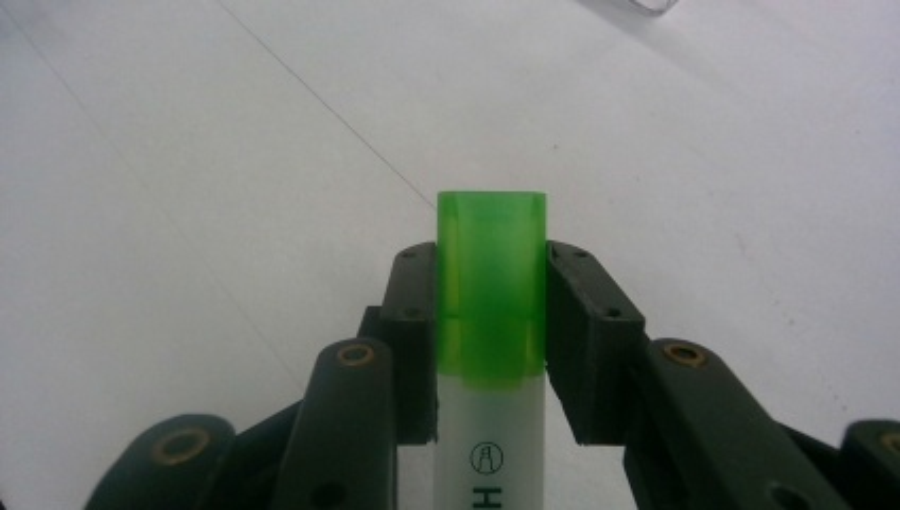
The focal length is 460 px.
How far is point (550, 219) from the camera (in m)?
0.208
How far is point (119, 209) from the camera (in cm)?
21.5
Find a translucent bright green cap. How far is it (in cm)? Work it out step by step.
Position in the image: (491, 224)
Endpoints: (491, 192), (491, 385)
Apparent size = 385 - 192 = 193 px
True size: about 3.7 cm
Depth = focal length * true size / apparent size = 460 * 3.7 / 193 = 8.8 cm
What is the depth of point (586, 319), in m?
0.074
